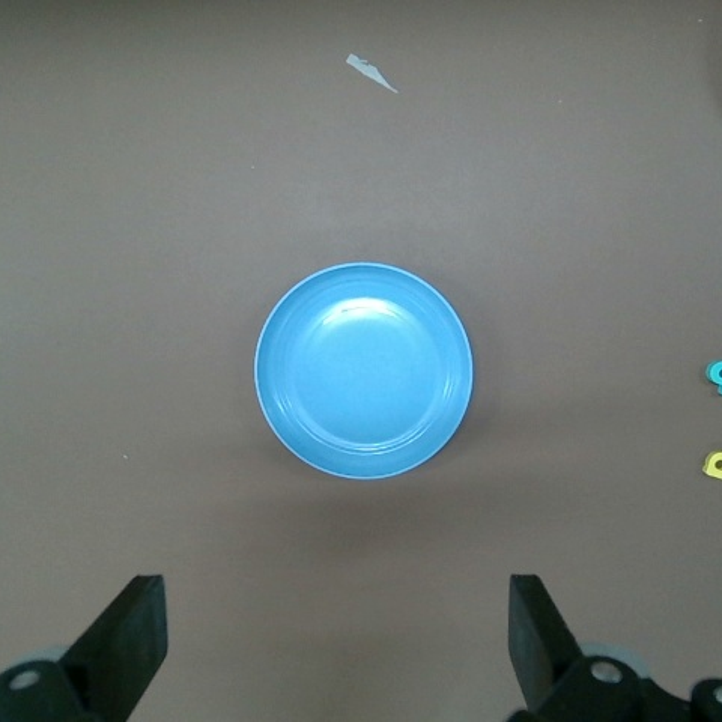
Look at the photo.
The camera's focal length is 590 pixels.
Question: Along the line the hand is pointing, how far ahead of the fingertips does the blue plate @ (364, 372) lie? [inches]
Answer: 15.3

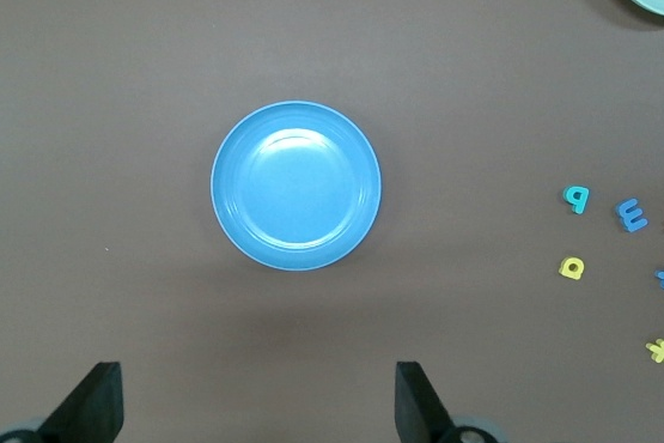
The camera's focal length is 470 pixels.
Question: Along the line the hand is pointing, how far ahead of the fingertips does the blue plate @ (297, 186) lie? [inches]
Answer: 15.8

